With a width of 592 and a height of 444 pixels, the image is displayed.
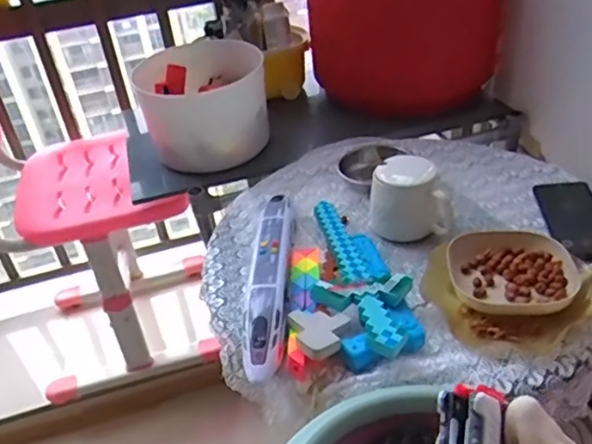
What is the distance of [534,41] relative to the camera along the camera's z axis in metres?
0.974

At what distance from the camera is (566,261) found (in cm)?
70.4

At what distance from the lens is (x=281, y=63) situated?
1.233m

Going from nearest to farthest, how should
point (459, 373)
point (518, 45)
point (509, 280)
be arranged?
point (459, 373)
point (509, 280)
point (518, 45)

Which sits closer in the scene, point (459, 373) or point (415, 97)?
point (459, 373)

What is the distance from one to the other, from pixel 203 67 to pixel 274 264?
1.870ft

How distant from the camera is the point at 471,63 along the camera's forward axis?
1.062 meters

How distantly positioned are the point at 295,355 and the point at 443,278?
8.54 inches

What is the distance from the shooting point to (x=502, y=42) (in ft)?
3.590

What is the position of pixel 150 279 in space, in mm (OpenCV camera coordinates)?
(-385, 152, 1545)

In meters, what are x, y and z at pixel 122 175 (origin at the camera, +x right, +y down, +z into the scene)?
(-0.347, -0.093, 1.165)

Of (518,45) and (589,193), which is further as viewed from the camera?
(518,45)

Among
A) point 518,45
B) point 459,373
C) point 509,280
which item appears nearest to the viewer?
point 459,373

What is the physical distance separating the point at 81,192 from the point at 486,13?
817 mm

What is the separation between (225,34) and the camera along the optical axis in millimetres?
1171

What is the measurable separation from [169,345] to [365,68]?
3.139 feet

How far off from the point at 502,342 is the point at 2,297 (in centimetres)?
146.0

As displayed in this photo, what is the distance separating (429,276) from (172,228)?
96.3 centimetres

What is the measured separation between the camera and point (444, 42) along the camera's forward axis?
1.037 metres

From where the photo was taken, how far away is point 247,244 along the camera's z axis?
83.0 centimetres

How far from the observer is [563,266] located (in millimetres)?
699

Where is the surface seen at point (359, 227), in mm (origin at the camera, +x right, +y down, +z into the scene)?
(92, 7, 844)

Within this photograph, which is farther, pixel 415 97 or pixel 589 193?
pixel 415 97
